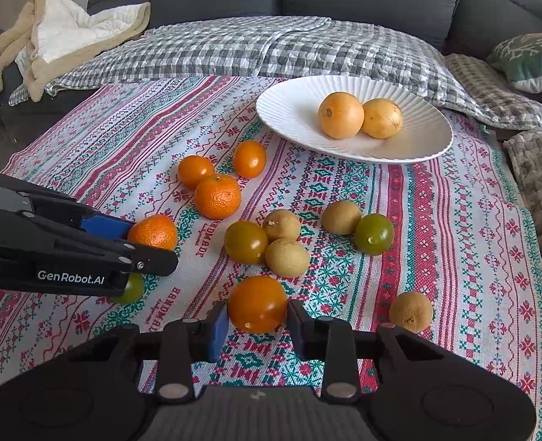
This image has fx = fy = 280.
is the white ribbed plate @ (289, 96) nearer to camera compared to the grey checked quilt @ (259, 47)
Yes or no?
Yes
From the camera's viewpoint, is the spot at pixel (404, 192) closer in than the smooth orange tomato @ (258, 304)? Yes or no?
No
Work out how far the spot at pixel (398, 117) is from the white ribbed plate @ (289, 96). I need it in metres.
0.130 m
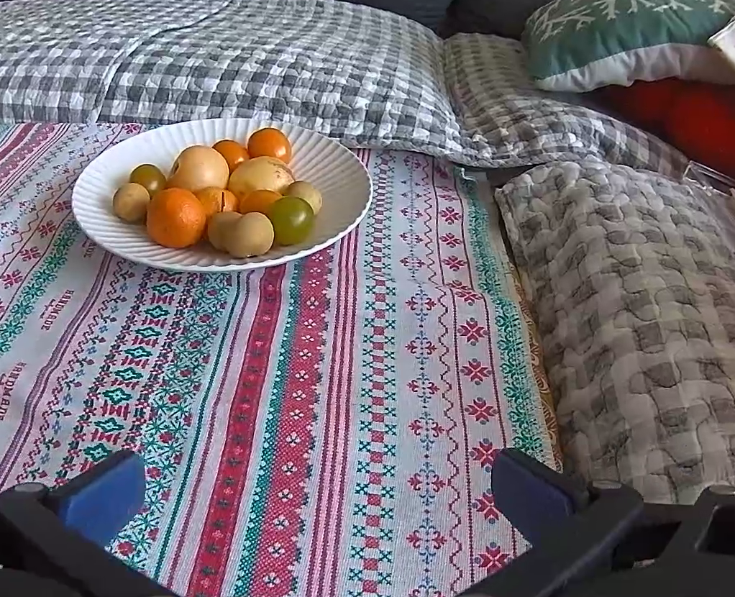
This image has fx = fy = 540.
is the white snowflake design @ (631, 29) nearer to camera compared to the spot at pixel (208, 457)
Yes or no?
No
From the camera's viewpoint, is the spot at pixel (558, 31) closer in than the spot at pixel (603, 419)? Yes or no?
No
Work out how far the spot at pixel (558, 31) is from the white snowflake design @ (631, 29). I need it in metres.
0.088 m
